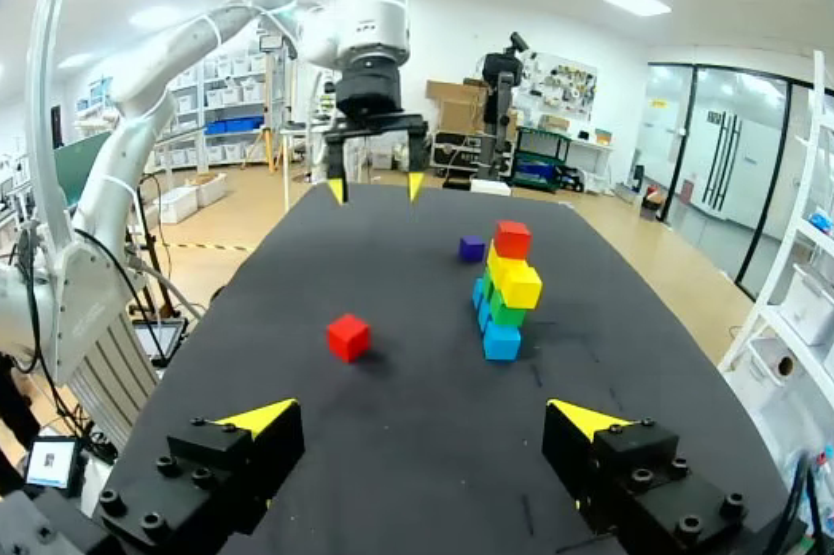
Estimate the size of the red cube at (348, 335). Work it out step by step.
Actual span ≈ 4.1 cm
Opposite edges: (334, 322), (364, 351)
Span in pixels = √((364 − 334)² + (351 − 322)²) = 42 px
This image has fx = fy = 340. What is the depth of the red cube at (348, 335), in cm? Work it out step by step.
Depth = focal length × actual span ÷ span in pixels = 340 × 4.1 ÷ 42 = 33.2 cm
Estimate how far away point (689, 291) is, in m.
2.181
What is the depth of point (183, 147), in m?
3.563
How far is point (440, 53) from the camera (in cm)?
344.2
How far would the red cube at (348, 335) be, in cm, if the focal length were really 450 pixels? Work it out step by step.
Depth = focal length × actual span ÷ span in pixels = 450 × 4.1 ÷ 42 = 43.9 cm
